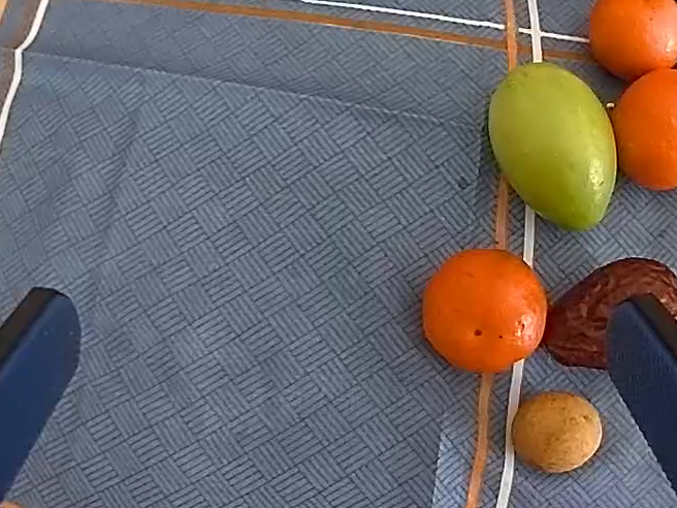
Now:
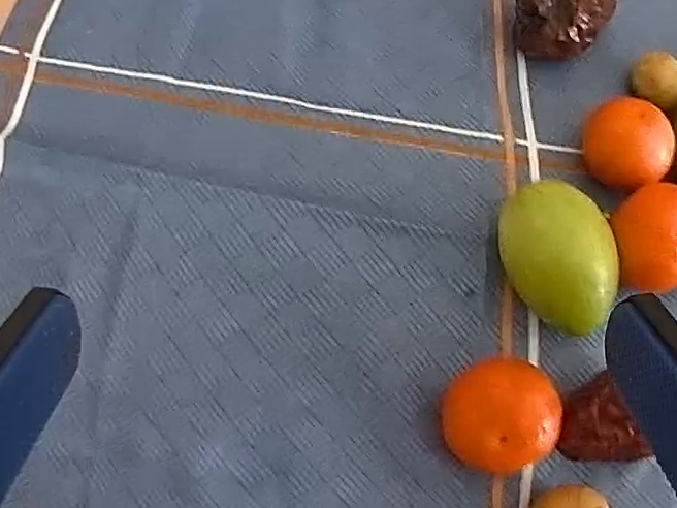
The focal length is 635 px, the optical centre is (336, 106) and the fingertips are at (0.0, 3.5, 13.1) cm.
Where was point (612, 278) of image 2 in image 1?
[608, 169]
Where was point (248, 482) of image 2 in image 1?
[233, 372]
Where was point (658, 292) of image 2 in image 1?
[666, 188]
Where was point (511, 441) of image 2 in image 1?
[486, 335]
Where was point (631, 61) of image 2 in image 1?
out of view
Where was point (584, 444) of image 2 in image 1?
[573, 347]
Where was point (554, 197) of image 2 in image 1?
[541, 79]
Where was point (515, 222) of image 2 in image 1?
[505, 111]
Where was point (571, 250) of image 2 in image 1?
[564, 140]
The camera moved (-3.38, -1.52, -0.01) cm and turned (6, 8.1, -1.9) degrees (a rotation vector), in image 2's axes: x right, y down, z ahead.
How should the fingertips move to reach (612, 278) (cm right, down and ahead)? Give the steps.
Same point in image 1: (608, 169)
Lens distortion: too large to triangulate
Estimated depth ~ 18.4 cm
Right of the camera ~ 8.8 cm
Down from the camera ~ 5.5 cm
Offset = (right, down, depth) - fingertips = (8.8, 5.5, 18.4) - (0.0, 3.5, 13.1) = (8.8, 2.0, 5.3) cm
If I closed now, would that point be between the fingertips? no
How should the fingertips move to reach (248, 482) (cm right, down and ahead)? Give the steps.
Same point in image 1: (233, 372)
Lens distortion: significant, but it mostly cancels in the depth
Corrected for the turn = (233, 372) rotated by (-6, -8.1, 1.9) degrees = (119, 460)
Parallax in x = 119 - 248 = -129 px
Pixels from centre = 119 - 336 = -217 px
Depth = (focal length * move right - pixels from centre * move ahead) / parallax = (635 * (-3.38) - (-217) * (-0.01)) / (-129) = (-2146.3 - 2.17) / (-129) = -2148.47 / (-129) = 16.7 cm
Right of the camera ~ -2.7 cm
Down from the camera ~ 11.4 cm
Offset = (right, down, depth) - fingertips = (-2.7, 11.4, 16.7) - (0.0, 3.5, 13.1) = (-2.7, 7.9, 3.6) cm
If I closed now, would that point be between the fingertips? no
